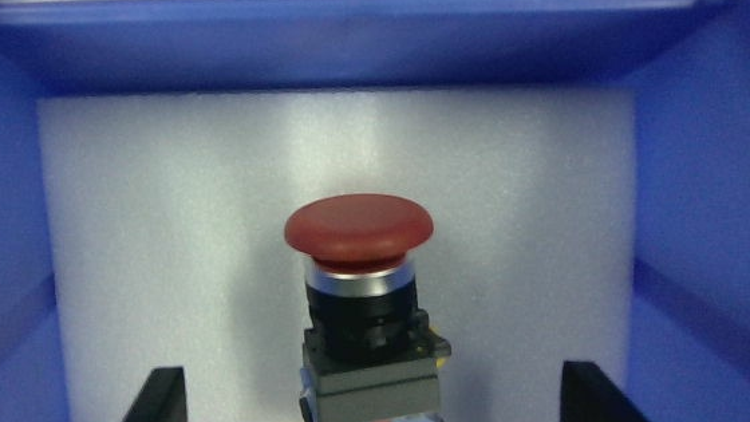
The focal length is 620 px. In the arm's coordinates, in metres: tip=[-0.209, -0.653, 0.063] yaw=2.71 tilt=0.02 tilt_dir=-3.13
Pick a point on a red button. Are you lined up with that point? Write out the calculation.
Red button: at (359, 277)
Where the gripper would land: (370, 379)
Error right in the image ≈ -0.002 m
Error up in the image ≈ 0.026 m
Image right, in the arm's axes = (cos(yaw), sin(yaw)) = (cos(2.71), sin(2.71)) = (-0.908, 0.418)
Image up, in the arm's axes = (-sin(yaw), cos(yaw)) = (-0.418, -0.908)
Move = error right × image right + error up × image up = -0.002 × (-0.908, 0.418) + 0.026 × (-0.418, -0.908) = (-0.009, -0.024) m
New position = tip + move = (-0.209, -0.653) + (-0.009, -0.024) = (-0.218, -0.677) m
Distance to move = √((-0.009)² + (-0.024)²) = 0.026 m
Lined up (within 0.02 m)? 0.026 ≥ 0.02, so no
